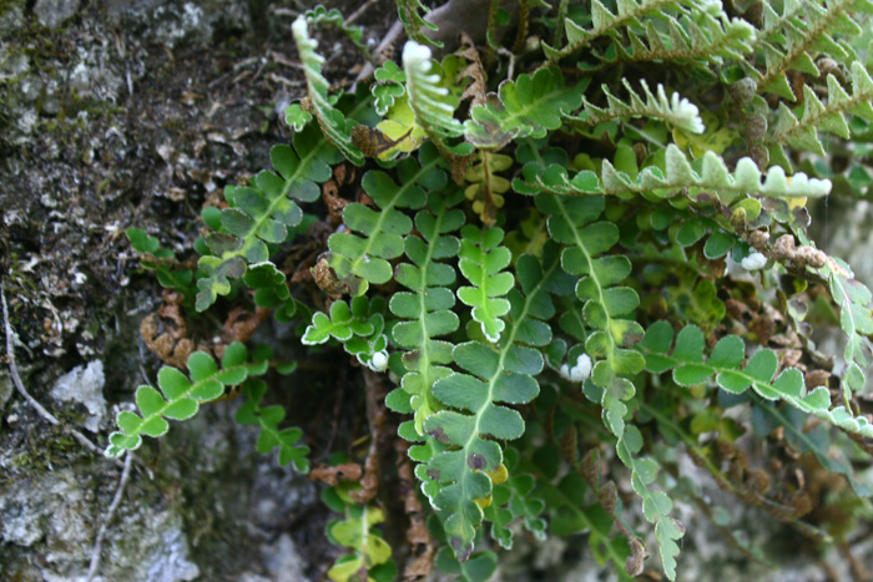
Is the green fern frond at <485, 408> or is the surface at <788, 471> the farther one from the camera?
the surface at <788, 471>

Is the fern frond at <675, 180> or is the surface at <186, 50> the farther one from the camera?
the surface at <186, 50>

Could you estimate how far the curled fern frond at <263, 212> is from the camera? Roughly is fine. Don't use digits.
twenty-seven centimetres

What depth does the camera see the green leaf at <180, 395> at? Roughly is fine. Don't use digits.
twenty-six centimetres

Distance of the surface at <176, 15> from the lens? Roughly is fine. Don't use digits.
thirty centimetres

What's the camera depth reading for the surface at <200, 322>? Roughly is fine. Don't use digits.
twenty-nine centimetres

